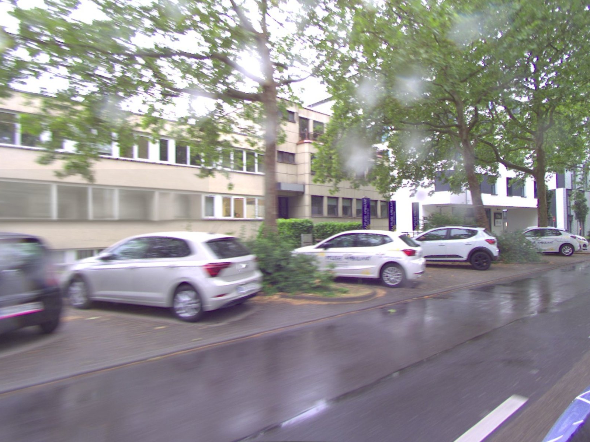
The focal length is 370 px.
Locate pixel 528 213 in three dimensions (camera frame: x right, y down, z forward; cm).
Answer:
(3039, -93, 4781)

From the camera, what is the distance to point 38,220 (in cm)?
1547

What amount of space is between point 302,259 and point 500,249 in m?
8.52

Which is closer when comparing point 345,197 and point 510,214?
point 345,197

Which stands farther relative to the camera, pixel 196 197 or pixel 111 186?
pixel 196 197

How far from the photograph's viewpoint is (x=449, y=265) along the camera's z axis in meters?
14.1

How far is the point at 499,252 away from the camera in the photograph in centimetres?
1557

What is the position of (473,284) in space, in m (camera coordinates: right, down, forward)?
(4.85, 1.66, 9.97)

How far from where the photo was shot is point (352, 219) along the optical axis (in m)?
27.7

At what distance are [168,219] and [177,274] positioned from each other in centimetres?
1391

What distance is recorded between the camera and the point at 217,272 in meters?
6.03

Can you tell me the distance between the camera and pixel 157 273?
6282 millimetres

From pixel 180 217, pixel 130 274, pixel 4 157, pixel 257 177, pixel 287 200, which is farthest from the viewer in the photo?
pixel 287 200

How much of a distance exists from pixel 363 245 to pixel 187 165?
1319cm

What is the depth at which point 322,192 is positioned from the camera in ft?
84.0

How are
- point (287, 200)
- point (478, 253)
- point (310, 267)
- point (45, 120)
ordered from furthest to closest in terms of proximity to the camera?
point (287, 200)
point (478, 253)
point (45, 120)
point (310, 267)

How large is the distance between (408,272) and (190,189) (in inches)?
558

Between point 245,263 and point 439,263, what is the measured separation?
10.5m

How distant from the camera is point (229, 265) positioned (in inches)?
244

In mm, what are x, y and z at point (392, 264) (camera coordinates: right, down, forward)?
(2513, 1070, 9423)

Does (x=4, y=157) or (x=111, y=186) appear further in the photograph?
(x=111, y=186)

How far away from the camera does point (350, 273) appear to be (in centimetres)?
996

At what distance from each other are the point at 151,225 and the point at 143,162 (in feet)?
10.1
